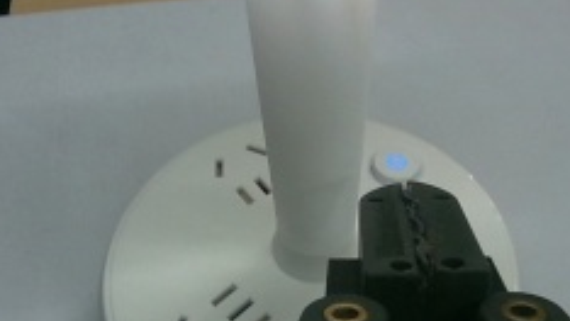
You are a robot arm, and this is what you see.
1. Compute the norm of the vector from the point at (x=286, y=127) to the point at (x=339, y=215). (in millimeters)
Roughly 29 millimeters.
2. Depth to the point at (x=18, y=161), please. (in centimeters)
The camera is 22.5 centimeters from the point at (x=18, y=161).
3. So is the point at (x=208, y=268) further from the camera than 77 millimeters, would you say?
Yep
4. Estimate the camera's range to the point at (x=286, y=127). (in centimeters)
I'd estimate 10.8 centimeters.
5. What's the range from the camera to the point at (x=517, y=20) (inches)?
It's roughly 11.2 inches from the lens.
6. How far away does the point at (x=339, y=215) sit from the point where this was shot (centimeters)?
About 12.5 centimeters from the camera.
